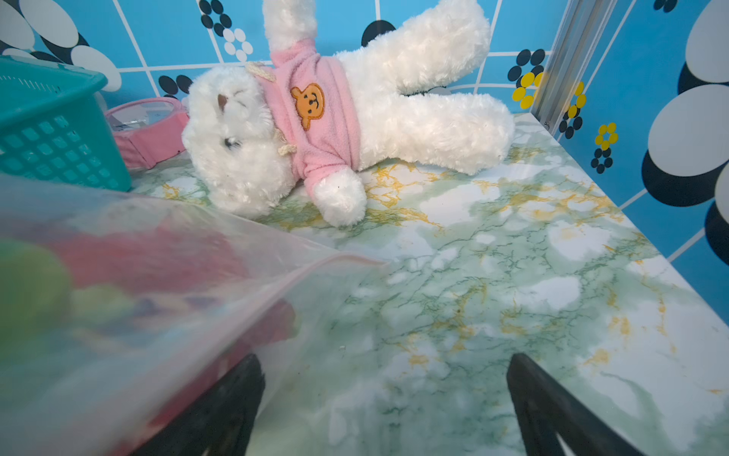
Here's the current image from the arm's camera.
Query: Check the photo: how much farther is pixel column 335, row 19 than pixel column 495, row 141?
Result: 11.5 cm
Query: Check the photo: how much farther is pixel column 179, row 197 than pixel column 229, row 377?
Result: 19.7 cm
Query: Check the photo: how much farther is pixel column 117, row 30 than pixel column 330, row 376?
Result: 16.6 cm
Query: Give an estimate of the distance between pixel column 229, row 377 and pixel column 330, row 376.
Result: 10.3 cm
